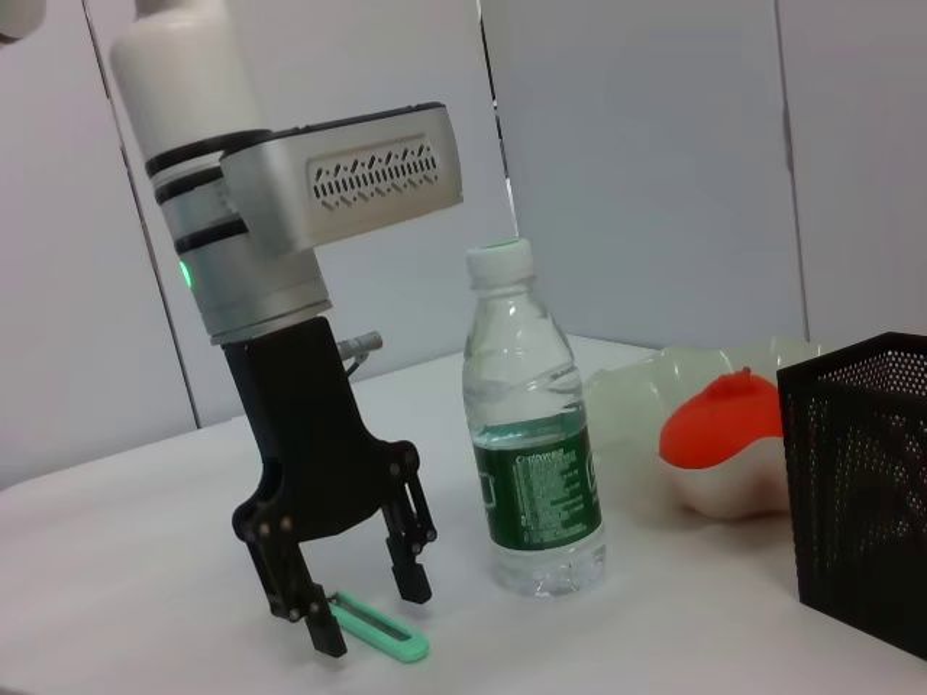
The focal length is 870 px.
Side to side, the width of the bottle at pixel [523, 384] is about 5.7 cm.
The overall length of the bottle at pixel [523, 384] works out to 17.6 cm.
Looking at the pen holder and the bottle at pixel [523, 384], the camera sits closer to the pen holder.
